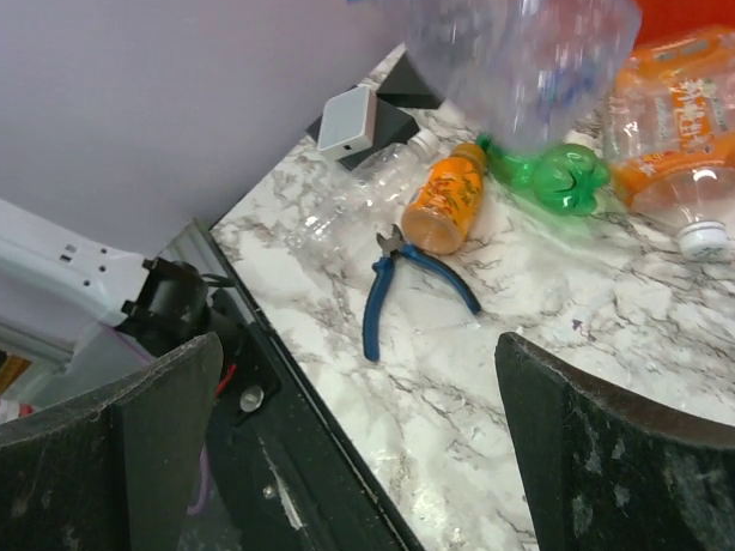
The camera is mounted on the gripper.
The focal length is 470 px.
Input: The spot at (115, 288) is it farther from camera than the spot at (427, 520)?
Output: Yep.
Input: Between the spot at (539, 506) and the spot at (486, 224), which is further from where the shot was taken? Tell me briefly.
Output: Farther: the spot at (486, 224)
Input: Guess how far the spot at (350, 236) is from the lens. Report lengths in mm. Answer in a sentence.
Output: Its depth is about 564 mm.
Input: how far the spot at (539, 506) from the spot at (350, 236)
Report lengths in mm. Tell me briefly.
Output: Looks like 470 mm.
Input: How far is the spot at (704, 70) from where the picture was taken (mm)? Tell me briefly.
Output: Around 379 mm.
